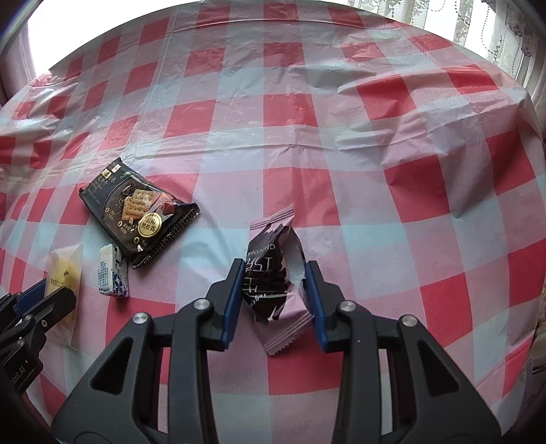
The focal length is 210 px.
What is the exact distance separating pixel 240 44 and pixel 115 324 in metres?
0.353

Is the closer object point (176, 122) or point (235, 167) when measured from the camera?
point (235, 167)

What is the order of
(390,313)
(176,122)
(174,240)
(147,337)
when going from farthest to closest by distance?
(176,122)
(174,240)
(390,313)
(147,337)

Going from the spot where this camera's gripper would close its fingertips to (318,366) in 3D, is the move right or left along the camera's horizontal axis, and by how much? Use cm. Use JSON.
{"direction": "right", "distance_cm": 2.3}

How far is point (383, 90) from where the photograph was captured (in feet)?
0.594

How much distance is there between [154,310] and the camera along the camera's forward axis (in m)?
0.106

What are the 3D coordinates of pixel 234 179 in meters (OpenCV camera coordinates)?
(-0.034, -0.027, 0.169)

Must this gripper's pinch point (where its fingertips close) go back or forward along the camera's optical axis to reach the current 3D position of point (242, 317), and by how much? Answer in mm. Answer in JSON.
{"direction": "back", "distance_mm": 19}

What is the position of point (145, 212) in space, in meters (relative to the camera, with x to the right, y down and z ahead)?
(-0.094, 0.000, 0.130)

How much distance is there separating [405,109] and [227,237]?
8.18 inches

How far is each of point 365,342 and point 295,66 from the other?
0.291 m

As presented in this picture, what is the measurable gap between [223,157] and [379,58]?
9.42 inches

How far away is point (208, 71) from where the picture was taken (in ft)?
0.749

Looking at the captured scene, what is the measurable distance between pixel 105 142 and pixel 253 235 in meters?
0.248

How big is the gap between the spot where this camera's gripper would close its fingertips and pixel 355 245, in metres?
0.057

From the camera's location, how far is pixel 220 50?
0.232 meters

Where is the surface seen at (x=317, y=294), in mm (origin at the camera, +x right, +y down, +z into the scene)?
(19, 37, 89)

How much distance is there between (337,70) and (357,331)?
27.3 centimetres

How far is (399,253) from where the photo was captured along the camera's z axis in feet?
0.444

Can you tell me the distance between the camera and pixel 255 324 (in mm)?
103

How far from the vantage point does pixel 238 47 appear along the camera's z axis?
9.14 inches

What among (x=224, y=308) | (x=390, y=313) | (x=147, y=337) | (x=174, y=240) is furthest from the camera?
(x=174, y=240)

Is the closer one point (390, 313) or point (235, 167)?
point (390, 313)

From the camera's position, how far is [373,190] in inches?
6.61

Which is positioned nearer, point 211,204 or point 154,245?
point 154,245

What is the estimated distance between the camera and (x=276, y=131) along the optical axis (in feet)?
0.648

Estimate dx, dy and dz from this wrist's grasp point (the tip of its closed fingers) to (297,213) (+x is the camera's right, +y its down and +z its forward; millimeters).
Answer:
(14, -35, 23)
